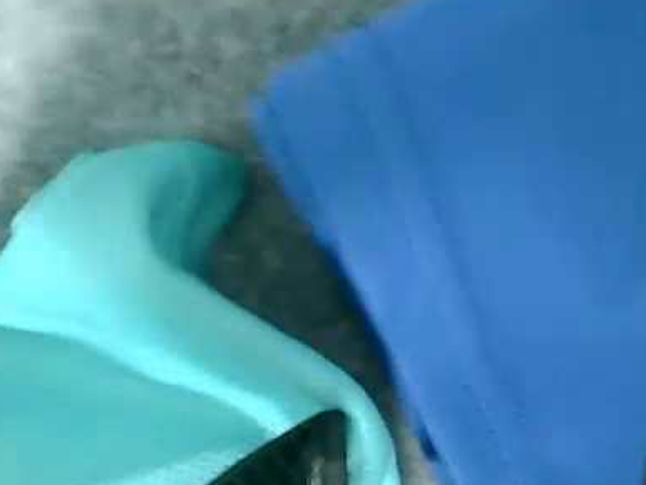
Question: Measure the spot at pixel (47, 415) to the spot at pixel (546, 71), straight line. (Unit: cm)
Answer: 9

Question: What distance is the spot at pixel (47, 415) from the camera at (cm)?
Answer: 12

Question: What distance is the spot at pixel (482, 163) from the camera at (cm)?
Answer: 12

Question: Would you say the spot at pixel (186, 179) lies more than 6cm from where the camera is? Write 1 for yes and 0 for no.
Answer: 1

